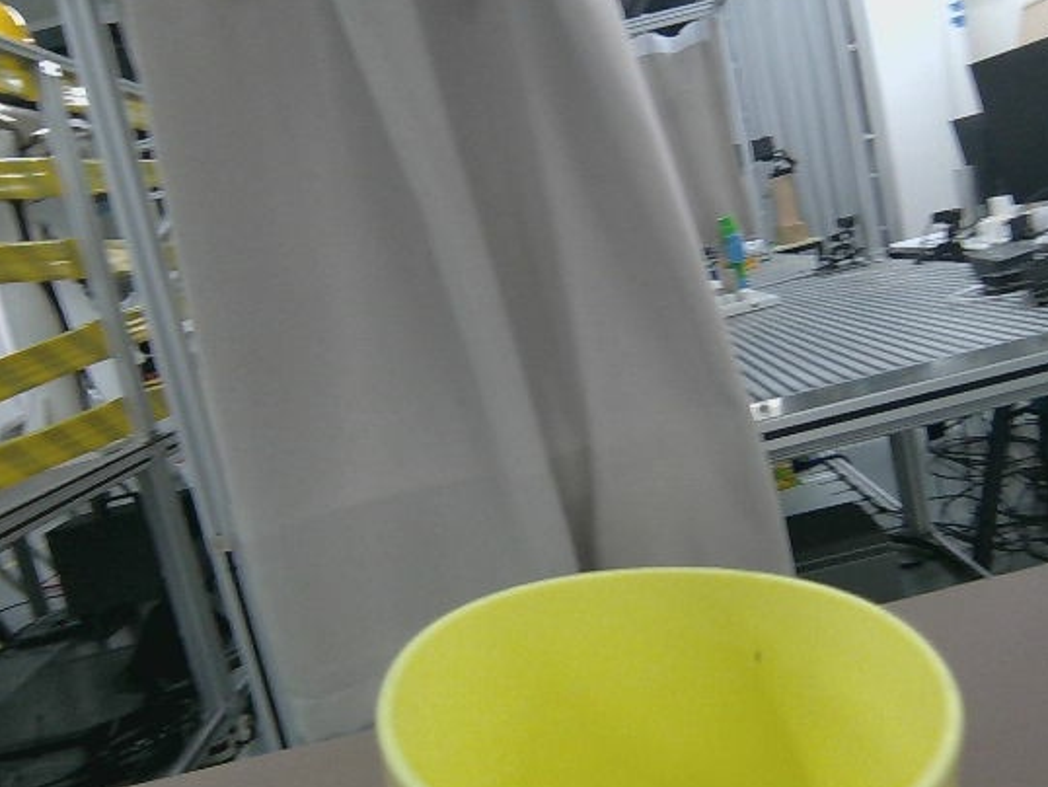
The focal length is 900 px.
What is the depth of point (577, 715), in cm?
15.2
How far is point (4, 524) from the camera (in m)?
1.552
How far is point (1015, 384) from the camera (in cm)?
93.6
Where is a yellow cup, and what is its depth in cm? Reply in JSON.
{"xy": [632, 700], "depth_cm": 15.4}
